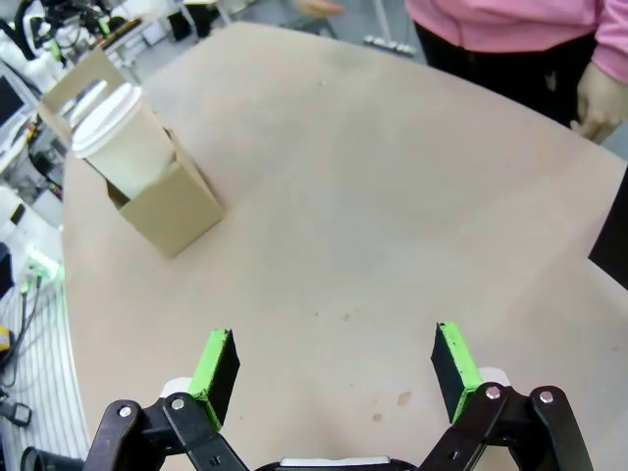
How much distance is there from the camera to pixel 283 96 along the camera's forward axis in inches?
19.88

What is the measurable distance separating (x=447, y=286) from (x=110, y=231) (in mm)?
459

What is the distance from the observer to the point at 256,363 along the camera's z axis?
282mm

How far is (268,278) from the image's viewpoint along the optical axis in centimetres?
32.7

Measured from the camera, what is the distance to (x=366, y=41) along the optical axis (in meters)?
2.22

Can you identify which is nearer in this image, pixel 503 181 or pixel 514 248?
pixel 514 248

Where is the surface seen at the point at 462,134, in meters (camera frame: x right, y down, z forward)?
(0.158, -0.116, 0.346)

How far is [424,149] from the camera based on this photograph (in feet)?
1.15

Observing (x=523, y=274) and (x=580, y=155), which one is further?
(x=580, y=155)

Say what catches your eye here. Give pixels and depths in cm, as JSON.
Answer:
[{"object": "carrier", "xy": [173, 211], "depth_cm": 35.3}, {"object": "cup", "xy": [122, 142], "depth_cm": 28.2}]

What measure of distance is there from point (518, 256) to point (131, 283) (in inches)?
16.05

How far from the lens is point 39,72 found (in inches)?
54.75

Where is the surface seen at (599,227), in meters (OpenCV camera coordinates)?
(0.246, -0.014, 0.238)

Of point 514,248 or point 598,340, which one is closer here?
point 598,340

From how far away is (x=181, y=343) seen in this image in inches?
12.54

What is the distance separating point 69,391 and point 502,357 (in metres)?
0.68

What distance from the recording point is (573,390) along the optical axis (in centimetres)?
18.5

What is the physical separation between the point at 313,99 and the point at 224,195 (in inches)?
7.41
